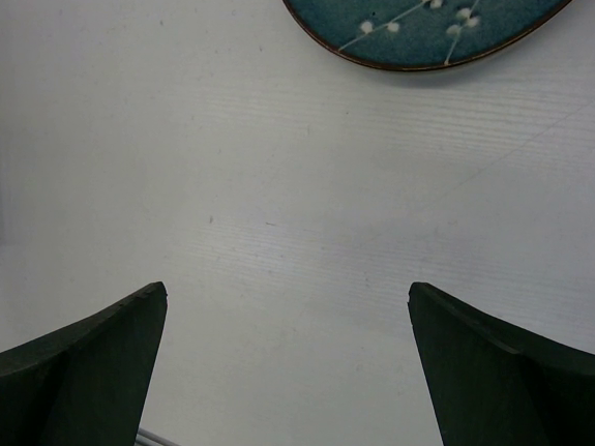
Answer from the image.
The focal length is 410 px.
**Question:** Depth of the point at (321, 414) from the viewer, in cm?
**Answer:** Looks like 36.9 centimetres.

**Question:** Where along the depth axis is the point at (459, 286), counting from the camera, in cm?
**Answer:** Somewhere near 30.4 centimetres.

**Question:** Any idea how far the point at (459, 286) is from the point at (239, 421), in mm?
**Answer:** Around 260 millimetres, point to point.

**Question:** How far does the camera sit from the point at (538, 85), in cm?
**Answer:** Looks like 26.7 centimetres.

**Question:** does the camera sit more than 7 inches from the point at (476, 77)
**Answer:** yes

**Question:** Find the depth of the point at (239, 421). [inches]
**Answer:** Around 16.1 inches.

